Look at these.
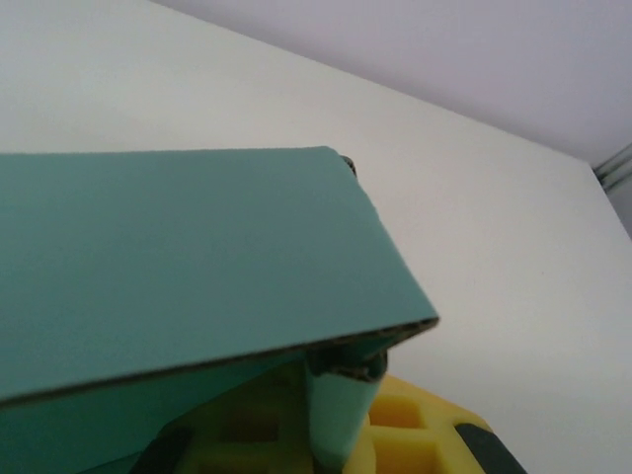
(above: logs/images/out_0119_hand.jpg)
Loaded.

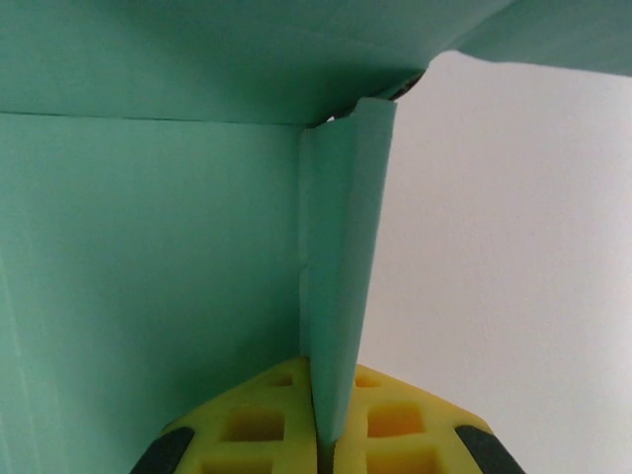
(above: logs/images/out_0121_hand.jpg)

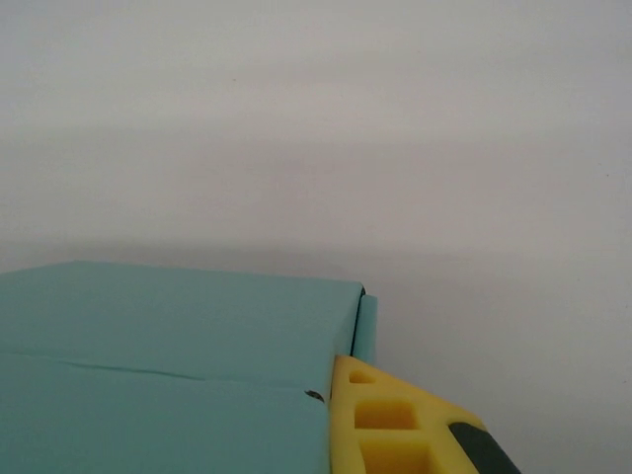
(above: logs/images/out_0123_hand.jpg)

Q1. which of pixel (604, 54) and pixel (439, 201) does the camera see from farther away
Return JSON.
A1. {"answer": "pixel (604, 54)"}

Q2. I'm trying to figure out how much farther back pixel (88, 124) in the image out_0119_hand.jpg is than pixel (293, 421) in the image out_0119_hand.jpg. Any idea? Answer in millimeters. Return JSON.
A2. {"answer_mm": 211}

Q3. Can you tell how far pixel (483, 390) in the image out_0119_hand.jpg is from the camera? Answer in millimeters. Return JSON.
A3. {"answer_mm": 287}

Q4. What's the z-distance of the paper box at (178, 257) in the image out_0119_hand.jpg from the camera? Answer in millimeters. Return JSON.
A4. {"answer_mm": 49}

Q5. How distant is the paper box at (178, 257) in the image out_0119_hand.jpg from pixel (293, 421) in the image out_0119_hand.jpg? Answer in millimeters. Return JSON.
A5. {"answer_mm": 34}

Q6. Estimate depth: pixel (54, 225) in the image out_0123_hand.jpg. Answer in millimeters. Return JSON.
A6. {"answer_mm": 234}

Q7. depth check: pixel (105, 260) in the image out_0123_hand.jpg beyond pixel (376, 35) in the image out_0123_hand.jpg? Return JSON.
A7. {"answer": false}

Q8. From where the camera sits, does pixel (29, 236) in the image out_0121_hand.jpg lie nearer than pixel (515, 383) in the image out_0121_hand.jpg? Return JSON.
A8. {"answer": true}

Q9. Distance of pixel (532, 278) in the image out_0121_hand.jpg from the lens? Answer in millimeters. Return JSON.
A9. {"answer_mm": 136}

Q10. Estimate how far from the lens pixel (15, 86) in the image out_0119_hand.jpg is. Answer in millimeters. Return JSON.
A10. {"answer_mm": 268}

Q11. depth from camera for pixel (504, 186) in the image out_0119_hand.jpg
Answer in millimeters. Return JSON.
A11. {"answer_mm": 456}

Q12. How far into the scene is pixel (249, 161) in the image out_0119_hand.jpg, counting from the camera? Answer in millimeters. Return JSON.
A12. {"answer_mm": 65}

